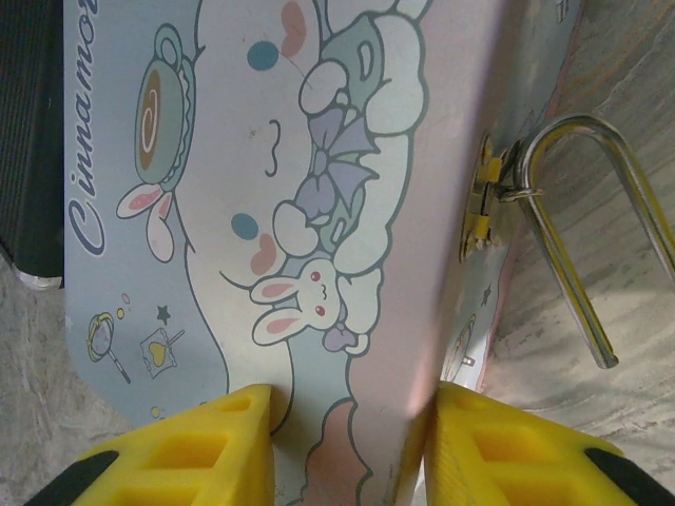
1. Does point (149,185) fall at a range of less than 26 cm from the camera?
yes
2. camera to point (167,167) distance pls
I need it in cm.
about 10.2 cm
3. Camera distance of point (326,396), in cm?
about 8.3 cm
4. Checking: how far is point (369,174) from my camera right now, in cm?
about 7.3 cm
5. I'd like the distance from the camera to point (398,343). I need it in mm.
about 74 mm
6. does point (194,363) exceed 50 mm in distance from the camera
yes
